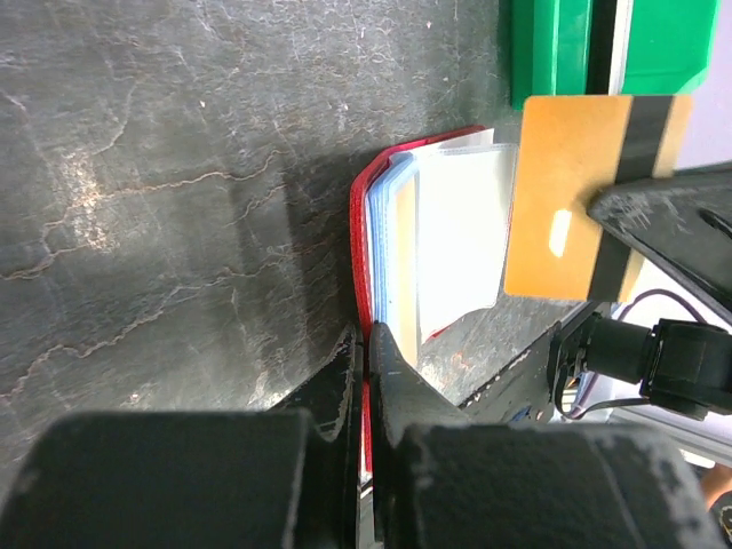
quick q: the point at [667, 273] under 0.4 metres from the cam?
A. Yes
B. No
A
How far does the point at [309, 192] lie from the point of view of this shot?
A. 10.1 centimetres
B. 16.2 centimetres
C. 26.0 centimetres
B
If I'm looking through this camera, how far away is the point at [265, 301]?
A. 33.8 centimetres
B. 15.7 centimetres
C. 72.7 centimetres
B
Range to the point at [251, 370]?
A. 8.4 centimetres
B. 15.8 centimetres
B
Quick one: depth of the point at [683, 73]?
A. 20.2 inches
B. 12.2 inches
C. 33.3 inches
B
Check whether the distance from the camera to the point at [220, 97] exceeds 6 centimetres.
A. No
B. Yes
B
